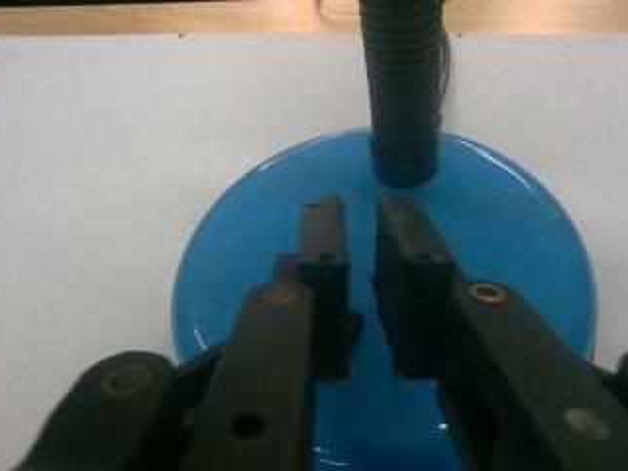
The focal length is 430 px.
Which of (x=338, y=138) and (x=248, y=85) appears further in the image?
(x=248, y=85)

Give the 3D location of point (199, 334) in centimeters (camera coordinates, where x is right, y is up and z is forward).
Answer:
(-3.5, -3.0, 13.2)

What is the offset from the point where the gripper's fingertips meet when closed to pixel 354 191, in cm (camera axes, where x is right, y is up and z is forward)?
(0.3, 2.3, 4.6)

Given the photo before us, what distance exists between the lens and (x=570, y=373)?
5.4 cm

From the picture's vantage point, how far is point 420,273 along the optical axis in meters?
0.077

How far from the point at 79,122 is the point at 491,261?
0.258m

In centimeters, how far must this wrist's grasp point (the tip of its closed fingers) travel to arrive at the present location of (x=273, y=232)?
4.8

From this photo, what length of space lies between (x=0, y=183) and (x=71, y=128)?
5.2 cm

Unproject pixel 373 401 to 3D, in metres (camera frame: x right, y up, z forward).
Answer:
(0.016, -0.044, 0.111)

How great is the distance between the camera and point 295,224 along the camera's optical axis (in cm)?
15.2

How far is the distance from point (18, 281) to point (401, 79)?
7.18 inches

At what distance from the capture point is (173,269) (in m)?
0.181

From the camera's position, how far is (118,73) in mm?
305

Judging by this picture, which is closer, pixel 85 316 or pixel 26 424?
pixel 26 424

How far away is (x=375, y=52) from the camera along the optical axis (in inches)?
4.98

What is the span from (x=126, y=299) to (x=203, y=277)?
0.051 meters

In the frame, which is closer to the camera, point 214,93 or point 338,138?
point 338,138

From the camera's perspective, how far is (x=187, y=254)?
15.3 cm

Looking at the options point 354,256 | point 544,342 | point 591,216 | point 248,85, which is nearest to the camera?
point 544,342

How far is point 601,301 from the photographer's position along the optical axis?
0.141 metres

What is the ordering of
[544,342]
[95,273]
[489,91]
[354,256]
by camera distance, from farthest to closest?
[489,91] > [95,273] > [354,256] > [544,342]

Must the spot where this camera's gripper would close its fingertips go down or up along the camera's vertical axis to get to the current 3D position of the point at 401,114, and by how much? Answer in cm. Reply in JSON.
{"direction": "up", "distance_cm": 4.6}

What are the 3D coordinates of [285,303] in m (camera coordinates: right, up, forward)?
(-0.005, -0.011, 0.072)

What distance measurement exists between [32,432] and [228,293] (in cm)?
8.3

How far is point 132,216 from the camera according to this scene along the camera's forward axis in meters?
0.207

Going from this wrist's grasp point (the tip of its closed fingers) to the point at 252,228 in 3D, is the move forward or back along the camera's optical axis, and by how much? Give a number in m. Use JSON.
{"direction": "forward", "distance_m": 0.042}

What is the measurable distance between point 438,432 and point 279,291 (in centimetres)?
6.2
